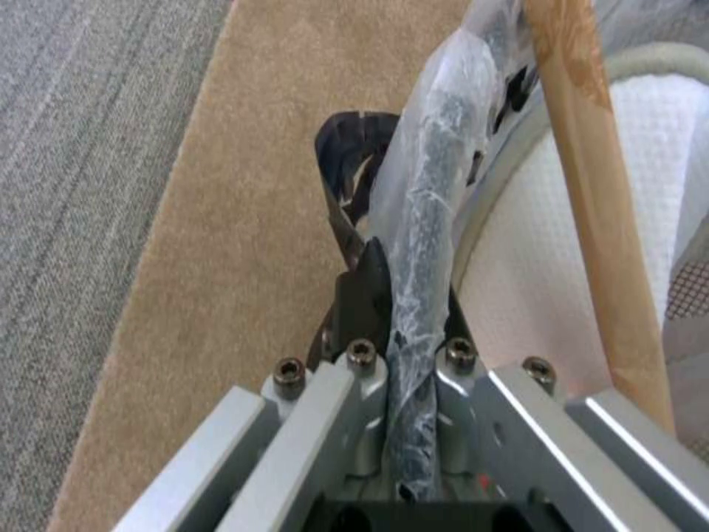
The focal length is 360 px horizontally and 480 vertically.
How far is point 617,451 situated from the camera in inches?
2.85

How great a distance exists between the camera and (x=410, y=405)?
0.095 meters

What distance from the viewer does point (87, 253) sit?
1.395 ft

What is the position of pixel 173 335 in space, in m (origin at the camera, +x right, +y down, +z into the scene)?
(-0.206, 0.057, 0.411)

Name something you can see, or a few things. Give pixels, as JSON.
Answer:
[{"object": "white insole", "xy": [532, 250]}]

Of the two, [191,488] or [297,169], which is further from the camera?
[297,169]

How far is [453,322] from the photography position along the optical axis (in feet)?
0.351

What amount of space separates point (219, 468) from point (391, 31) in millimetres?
653

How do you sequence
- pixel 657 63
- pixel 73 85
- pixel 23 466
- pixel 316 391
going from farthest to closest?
pixel 73 85, pixel 23 466, pixel 657 63, pixel 316 391

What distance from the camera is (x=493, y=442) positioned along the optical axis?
0.276 ft

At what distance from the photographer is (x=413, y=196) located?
9.7 centimetres

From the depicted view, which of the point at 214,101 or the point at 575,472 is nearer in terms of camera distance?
the point at 575,472

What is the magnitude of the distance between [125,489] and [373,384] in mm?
384

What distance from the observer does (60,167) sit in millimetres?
450

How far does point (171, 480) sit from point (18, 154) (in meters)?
0.558

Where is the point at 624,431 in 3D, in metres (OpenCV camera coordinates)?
(0.054, 0.024, 0.071)

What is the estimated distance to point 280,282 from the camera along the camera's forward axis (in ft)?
1.481

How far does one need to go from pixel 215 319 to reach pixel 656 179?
1.329ft
